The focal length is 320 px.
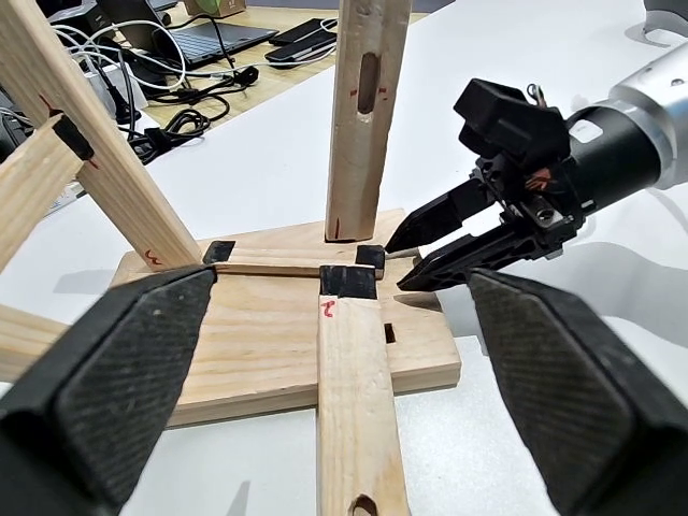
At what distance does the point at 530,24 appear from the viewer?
0.616 metres

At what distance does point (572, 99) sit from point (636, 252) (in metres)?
0.270

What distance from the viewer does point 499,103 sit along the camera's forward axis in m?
0.140

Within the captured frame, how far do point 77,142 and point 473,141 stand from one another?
0.696 feet

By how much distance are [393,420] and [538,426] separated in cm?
9.6

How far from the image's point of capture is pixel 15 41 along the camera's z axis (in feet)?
0.491

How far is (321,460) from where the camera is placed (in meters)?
0.144

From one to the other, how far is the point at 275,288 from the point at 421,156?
0.241m

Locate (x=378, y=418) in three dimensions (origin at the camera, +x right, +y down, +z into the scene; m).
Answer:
(0.017, 0.071, 0.152)

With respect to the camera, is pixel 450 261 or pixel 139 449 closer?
pixel 139 449

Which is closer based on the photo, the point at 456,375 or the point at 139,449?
the point at 139,449

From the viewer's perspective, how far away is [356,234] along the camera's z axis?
0.246 meters

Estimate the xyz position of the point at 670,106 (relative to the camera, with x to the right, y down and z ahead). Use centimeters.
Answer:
(15.9, -7.7, 15.5)

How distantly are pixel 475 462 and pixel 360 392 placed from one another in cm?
7.3

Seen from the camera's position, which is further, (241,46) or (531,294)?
(241,46)

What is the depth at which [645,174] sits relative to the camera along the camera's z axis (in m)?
0.168

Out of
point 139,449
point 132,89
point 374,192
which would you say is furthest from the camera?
point 132,89

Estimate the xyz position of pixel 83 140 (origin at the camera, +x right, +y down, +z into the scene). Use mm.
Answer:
(-140, -68, 176)

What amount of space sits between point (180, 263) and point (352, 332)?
5.51 inches

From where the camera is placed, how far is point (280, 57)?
2.107ft

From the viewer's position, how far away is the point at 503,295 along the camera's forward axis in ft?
0.254

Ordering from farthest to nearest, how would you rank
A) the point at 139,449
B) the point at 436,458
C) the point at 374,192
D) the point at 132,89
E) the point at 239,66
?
the point at 239,66 > the point at 132,89 > the point at 374,192 > the point at 436,458 > the point at 139,449

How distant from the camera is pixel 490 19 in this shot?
66.0 centimetres
